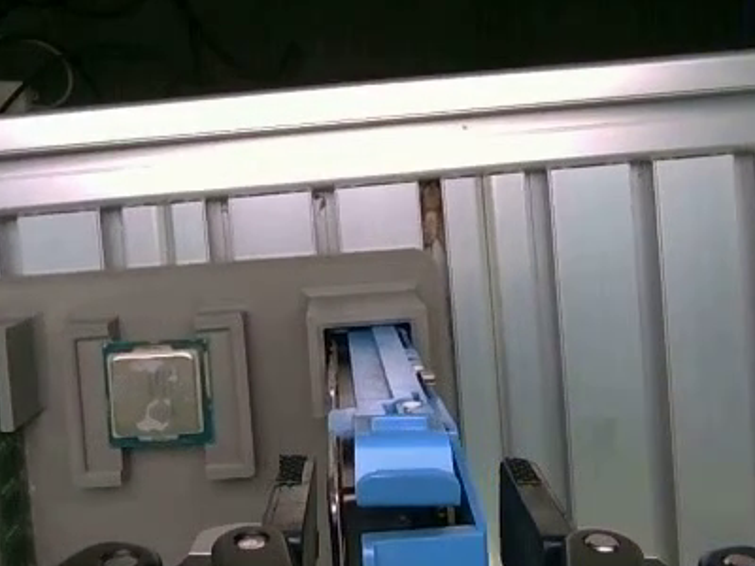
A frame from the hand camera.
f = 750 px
**Question:** would the processor chip be more than 10 mm across
True or false?
**Answer:** true

**Question:** What's the distance from my viewpoint to the processor chip in millimeters?
**Answer:** 261 mm

